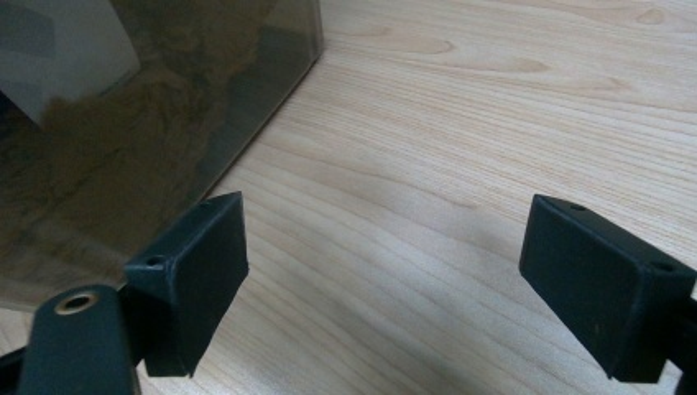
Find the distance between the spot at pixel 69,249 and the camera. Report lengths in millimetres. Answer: Maybe 117 mm.
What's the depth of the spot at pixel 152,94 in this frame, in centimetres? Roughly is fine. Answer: It's 12 cm away.
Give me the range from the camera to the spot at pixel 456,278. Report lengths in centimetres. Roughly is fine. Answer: Roughly 13 cm from the viewpoint.
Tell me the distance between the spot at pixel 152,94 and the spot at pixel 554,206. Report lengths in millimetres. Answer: 128 mm
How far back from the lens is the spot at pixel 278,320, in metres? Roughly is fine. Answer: Somewhere near 0.14 m.
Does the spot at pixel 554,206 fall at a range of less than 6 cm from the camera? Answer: No.
